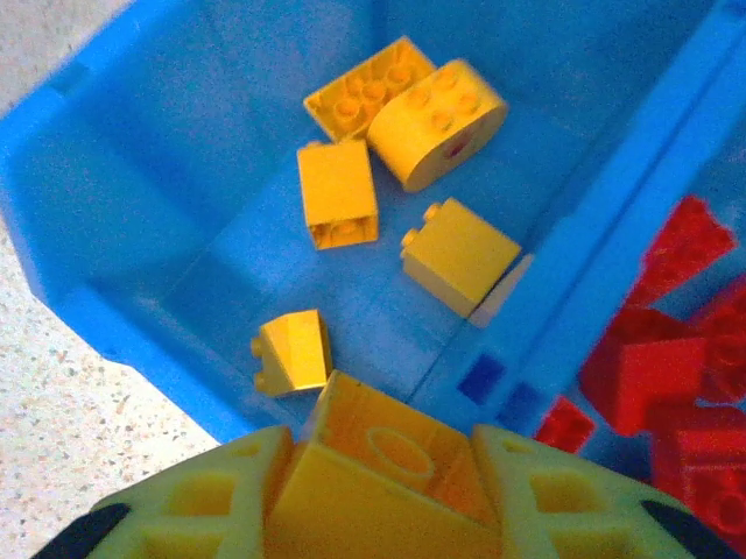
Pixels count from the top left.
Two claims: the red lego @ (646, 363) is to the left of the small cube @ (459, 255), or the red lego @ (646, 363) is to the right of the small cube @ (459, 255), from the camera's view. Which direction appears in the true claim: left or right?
Right

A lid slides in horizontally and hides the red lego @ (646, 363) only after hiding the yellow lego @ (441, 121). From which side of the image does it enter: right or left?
Left

